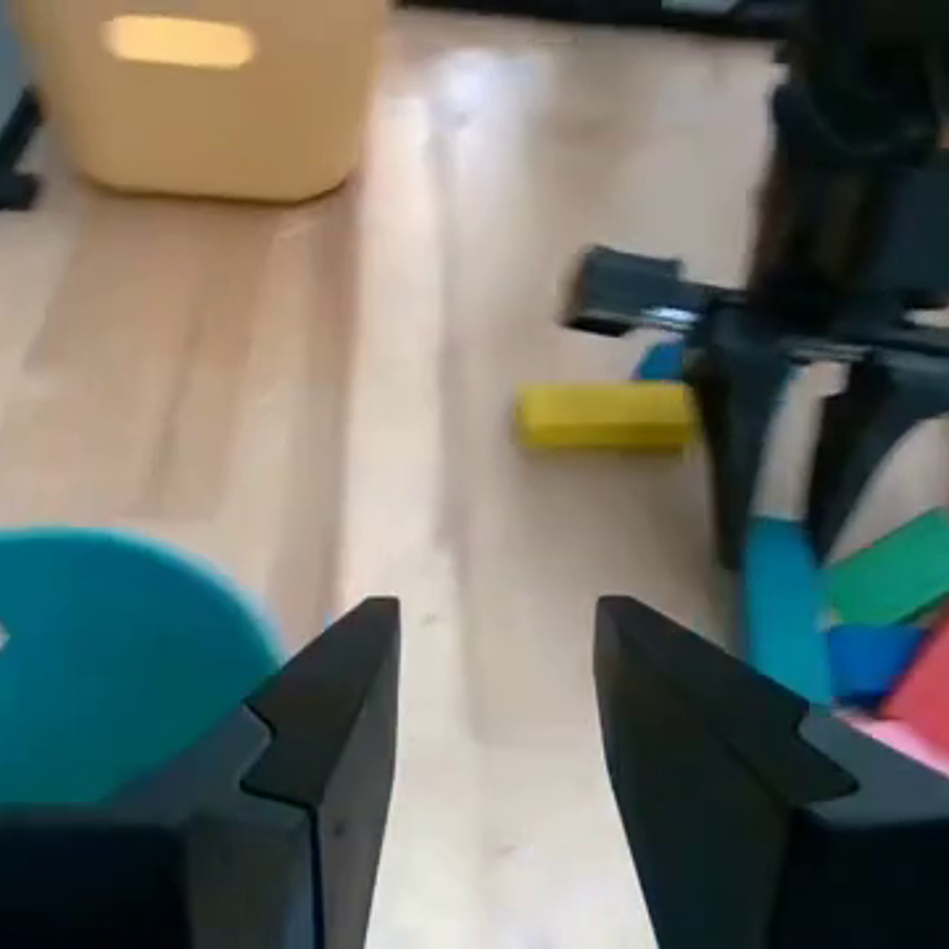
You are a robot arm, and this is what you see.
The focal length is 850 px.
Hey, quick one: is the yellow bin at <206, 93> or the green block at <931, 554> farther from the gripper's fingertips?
yellow bin
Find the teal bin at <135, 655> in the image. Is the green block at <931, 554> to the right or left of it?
right
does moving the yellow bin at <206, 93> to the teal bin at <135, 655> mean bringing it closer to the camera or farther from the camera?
closer
